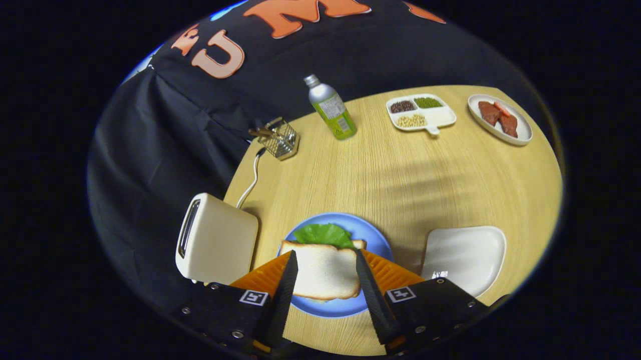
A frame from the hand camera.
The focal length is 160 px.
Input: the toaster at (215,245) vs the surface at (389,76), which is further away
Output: The surface at (389,76)
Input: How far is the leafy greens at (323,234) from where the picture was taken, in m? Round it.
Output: 0.26m
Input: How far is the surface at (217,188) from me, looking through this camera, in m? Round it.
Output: 0.83m
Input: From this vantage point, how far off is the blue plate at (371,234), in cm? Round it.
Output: 22cm
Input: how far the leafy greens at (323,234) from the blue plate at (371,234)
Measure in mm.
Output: 79mm
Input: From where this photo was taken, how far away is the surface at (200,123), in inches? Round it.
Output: 27in
